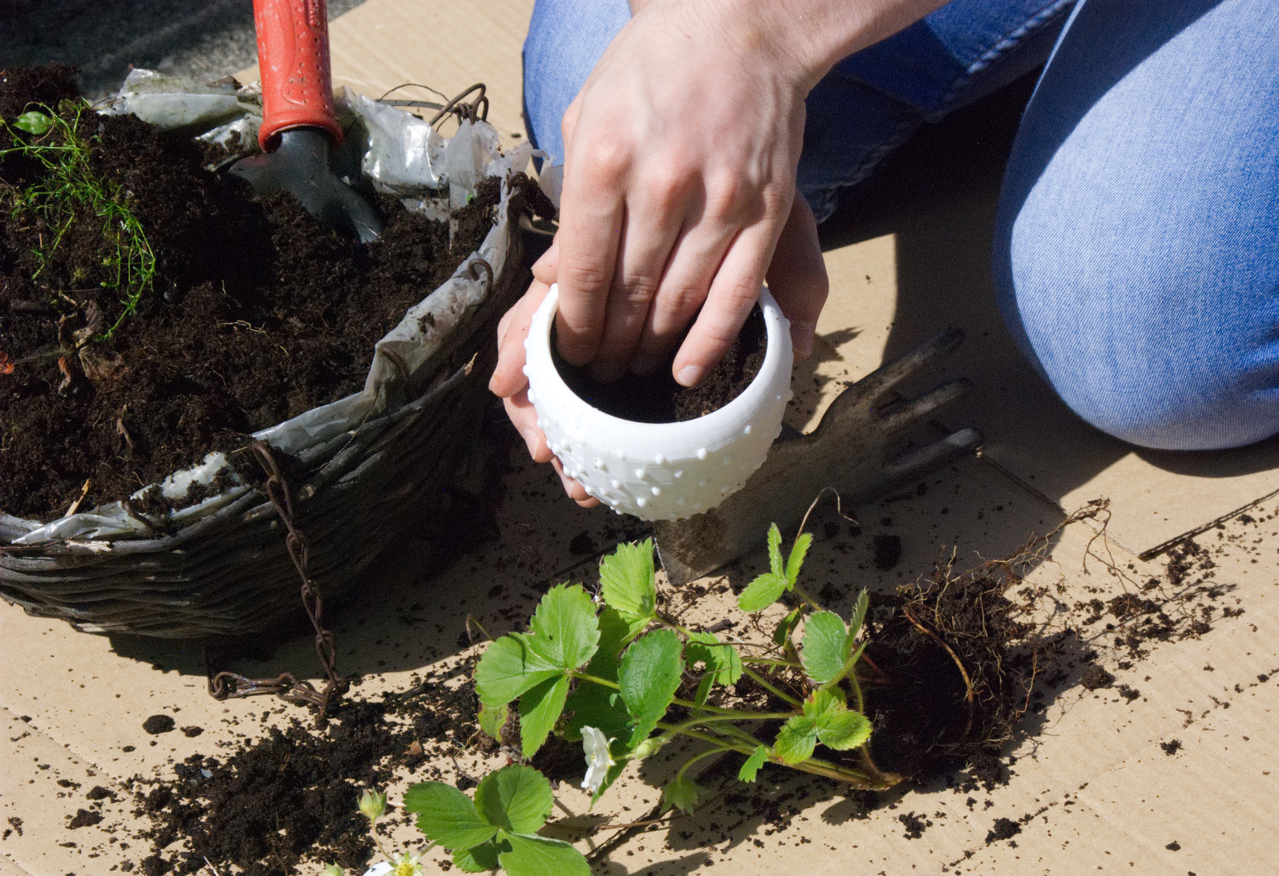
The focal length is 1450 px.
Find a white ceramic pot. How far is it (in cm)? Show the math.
Pixel: (660, 448)
Opposite edges: (540, 427), (778, 432)
Apparent size = √((778 − 540)² + (432 − 427)²) = 238 px
True size ≈ 9.0 cm
Distance = focal length × true size / apparent size = 1450 × 9.0 / 238 = 54.8 cm
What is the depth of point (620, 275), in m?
0.553
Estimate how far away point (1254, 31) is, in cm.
63.5
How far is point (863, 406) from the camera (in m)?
0.679
